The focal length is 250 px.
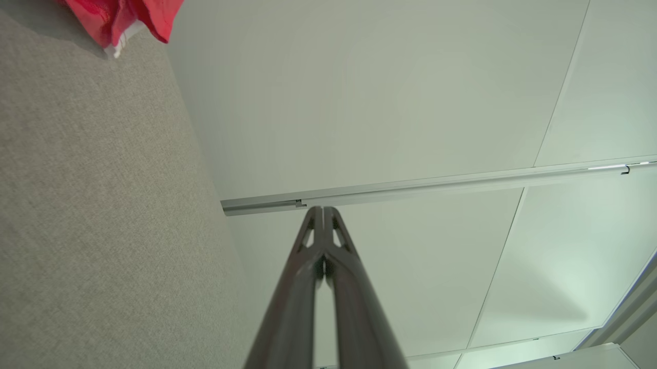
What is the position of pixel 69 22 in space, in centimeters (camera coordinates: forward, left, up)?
(16.5, 18.5, 12.6)

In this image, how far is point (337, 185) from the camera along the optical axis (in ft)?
2.520

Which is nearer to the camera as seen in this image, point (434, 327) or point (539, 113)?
point (539, 113)

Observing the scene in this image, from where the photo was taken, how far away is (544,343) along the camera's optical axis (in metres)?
1.367

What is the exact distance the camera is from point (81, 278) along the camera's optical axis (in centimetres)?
15.8

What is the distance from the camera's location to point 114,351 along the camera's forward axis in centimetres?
17.6

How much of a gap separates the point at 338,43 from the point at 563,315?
1.669 metres

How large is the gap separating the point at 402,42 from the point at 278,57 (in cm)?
28.9

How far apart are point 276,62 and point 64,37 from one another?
1.538 feet

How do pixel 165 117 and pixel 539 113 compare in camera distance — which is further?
pixel 539 113

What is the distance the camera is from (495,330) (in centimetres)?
125.2

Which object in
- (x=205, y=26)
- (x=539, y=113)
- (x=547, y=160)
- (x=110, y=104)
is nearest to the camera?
(x=110, y=104)

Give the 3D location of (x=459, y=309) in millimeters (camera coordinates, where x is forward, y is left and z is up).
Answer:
(1135, -596, -509)

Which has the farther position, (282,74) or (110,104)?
(282,74)

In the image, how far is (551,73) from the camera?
2.065 feet

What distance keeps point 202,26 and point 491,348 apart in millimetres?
1860

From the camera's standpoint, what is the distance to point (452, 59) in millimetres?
603

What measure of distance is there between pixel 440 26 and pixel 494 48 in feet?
0.494

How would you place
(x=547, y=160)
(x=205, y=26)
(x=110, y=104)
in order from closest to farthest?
(x=110, y=104)
(x=205, y=26)
(x=547, y=160)

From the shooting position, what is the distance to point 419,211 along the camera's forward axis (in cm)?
83.4

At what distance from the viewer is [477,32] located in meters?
0.574

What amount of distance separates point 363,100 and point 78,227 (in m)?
0.605

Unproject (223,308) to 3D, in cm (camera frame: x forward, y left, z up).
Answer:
(37.9, 15.8, -16.7)
